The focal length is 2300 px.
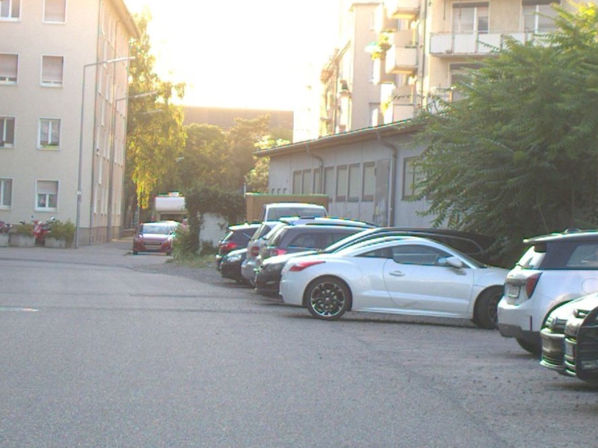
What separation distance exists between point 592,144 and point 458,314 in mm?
3672

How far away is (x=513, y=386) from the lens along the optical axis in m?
21.9

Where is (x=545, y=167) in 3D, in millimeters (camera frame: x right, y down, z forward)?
(4064, -927, 38060)

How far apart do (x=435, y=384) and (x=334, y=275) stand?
13.8 metres

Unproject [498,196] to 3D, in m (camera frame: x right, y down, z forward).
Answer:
(3.48, -0.47, 40.42)

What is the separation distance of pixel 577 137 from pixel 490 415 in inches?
735

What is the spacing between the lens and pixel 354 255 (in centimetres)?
3554

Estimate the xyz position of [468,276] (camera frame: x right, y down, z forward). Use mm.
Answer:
(2582, 804, 35321)

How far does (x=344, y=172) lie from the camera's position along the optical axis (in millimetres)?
69117

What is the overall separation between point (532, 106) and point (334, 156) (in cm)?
3562

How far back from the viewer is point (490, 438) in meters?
16.3

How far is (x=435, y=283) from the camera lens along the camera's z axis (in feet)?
116

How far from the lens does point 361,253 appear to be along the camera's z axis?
117ft

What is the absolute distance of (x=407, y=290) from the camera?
35337mm

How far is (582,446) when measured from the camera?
16.1 metres

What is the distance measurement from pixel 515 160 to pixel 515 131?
615 mm

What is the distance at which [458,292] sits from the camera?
116 ft
